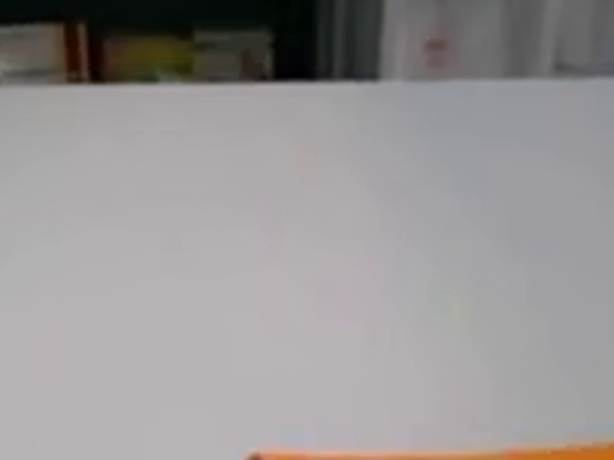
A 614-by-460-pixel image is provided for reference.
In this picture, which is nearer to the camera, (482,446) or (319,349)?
(482,446)

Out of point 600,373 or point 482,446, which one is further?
point 600,373

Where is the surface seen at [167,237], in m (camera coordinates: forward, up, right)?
(0.484, -0.004, -0.068)

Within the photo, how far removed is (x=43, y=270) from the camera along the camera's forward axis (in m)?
0.447

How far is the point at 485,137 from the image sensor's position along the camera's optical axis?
62.1 cm

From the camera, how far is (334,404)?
35.6cm

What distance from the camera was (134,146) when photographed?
0.595 meters

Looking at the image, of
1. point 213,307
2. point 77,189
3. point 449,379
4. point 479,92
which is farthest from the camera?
point 479,92

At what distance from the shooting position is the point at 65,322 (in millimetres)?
407

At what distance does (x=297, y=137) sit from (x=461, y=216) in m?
0.141

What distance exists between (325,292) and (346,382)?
0.238ft

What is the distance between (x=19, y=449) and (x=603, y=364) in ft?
0.726

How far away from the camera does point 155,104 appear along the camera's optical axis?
66.8 centimetres

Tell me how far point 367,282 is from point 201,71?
1.482 metres

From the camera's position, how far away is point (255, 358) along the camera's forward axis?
15.09 inches

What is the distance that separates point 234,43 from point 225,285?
149.6cm

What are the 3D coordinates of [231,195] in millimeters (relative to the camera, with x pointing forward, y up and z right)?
(534, 18, -41)

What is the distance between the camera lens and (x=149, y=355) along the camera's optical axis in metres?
0.384

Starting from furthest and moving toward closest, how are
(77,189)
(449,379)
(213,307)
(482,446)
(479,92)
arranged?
(479,92), (77,189), (213,307), (449,379), (482,446)

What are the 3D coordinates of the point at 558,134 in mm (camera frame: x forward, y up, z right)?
(629, 58, 155)

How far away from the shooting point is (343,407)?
35.6cm

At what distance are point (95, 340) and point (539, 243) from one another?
221 millimetres

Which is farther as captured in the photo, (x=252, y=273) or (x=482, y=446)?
(x=252, y=273)
